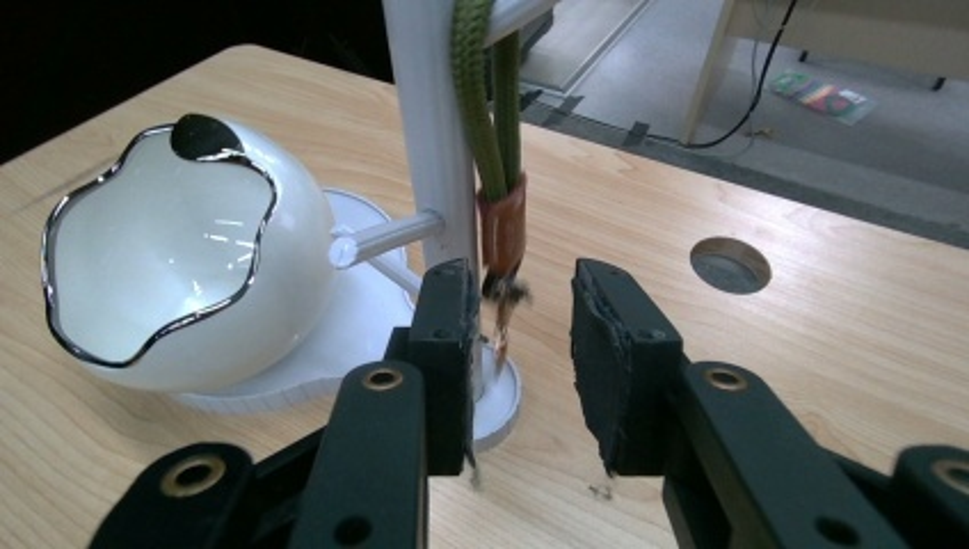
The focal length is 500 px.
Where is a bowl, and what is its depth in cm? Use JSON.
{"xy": [186, 271], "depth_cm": 28.5}
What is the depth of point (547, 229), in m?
0.345
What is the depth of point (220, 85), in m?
0.487
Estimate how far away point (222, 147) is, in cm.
21.4
